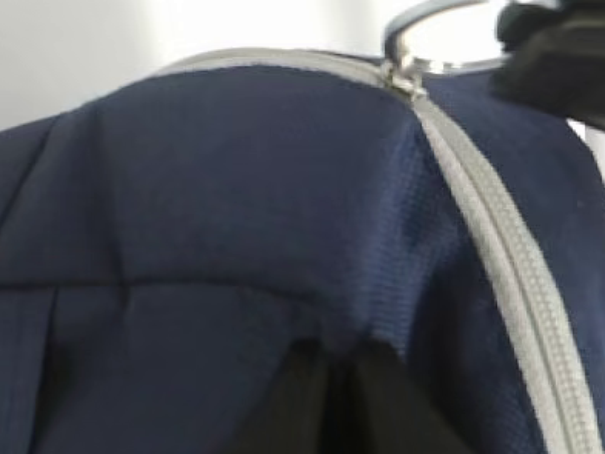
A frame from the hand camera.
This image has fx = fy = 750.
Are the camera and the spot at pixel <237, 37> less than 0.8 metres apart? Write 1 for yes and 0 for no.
1
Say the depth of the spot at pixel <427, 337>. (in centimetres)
12.2 centimetres.
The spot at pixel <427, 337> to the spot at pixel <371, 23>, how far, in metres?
0.351 metres.
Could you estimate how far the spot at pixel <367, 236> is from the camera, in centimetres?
11.9 centimetres.
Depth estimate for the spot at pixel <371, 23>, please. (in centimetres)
44.5 centimetres.
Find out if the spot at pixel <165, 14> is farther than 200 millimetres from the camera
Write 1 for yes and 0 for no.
1
